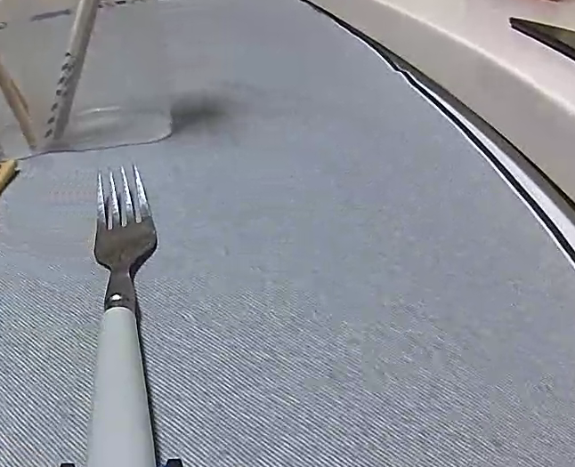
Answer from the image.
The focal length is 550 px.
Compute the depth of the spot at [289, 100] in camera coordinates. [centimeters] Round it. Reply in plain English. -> The spot at [289, 100] appears at a camera distance of 35 centimeters.
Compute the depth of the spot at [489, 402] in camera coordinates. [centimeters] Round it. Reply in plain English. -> The spot at [489, 402] appears at a camera distance of 15 centimeters.
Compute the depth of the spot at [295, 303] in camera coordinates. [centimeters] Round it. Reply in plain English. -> The spot at [295, 303] appears at a camera distance of 18 centimeters.
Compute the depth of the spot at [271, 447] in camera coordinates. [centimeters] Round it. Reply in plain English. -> The spot at [271, 447] appears at a camera distance of 14 centimeters.
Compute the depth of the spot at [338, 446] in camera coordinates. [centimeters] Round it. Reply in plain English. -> The spot at [338, 446] appears at a camera distance of 14 centimeters.
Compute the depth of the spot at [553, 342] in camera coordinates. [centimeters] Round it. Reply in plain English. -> The spot at [553, 342] appears at a camera distance of 18 centimeters.
